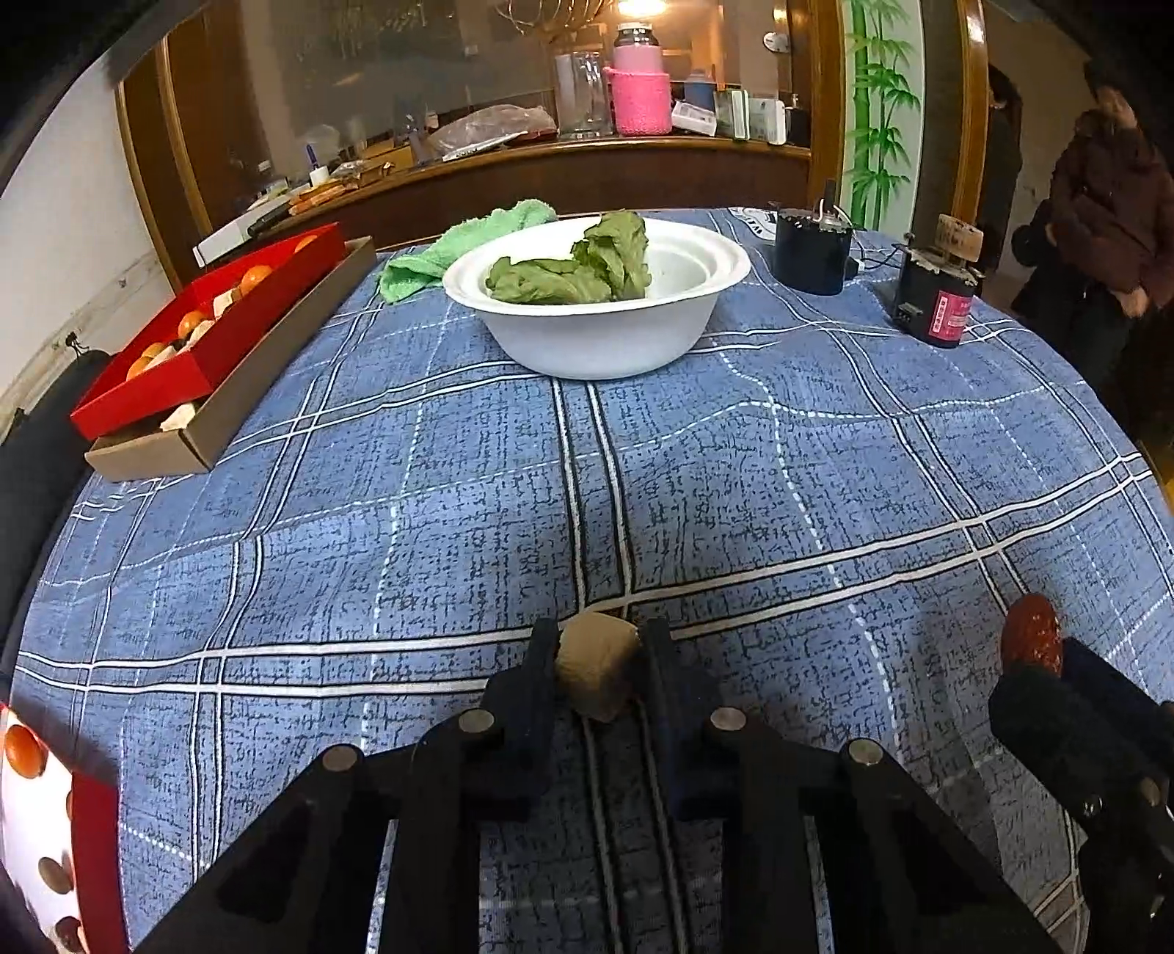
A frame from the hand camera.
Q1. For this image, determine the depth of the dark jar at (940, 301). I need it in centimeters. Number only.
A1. 20.2

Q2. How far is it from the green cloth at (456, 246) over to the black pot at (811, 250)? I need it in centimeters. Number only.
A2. 28.1

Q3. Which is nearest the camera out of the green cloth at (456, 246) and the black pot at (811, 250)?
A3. black pot

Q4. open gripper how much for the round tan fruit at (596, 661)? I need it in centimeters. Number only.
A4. 1.8

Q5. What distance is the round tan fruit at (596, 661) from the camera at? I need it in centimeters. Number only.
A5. 10.1

